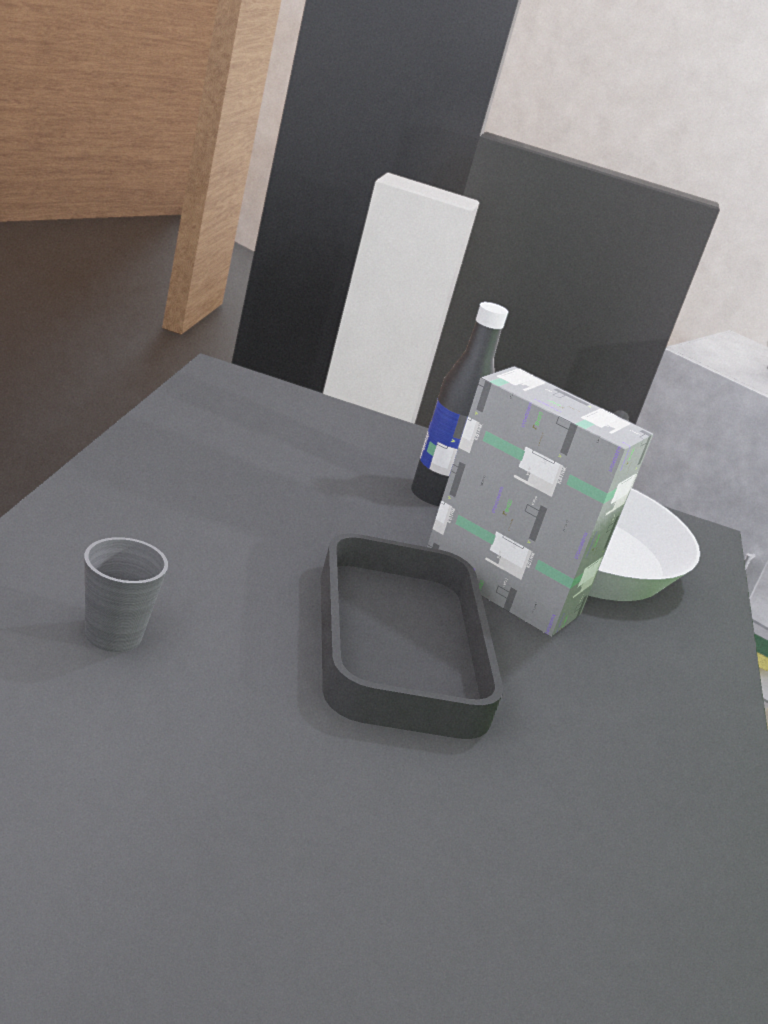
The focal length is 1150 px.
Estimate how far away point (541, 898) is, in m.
0.815
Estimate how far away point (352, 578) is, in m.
1.119
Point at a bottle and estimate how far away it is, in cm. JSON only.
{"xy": [457, 405], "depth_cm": 125.0}
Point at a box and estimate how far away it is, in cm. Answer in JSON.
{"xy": [537, 495], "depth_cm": 109.0}
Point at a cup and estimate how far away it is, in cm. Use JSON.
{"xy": [117, 599], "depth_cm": 89.9}
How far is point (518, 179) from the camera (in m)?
2.484
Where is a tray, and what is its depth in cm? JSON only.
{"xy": [406, 638], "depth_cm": 105.2}
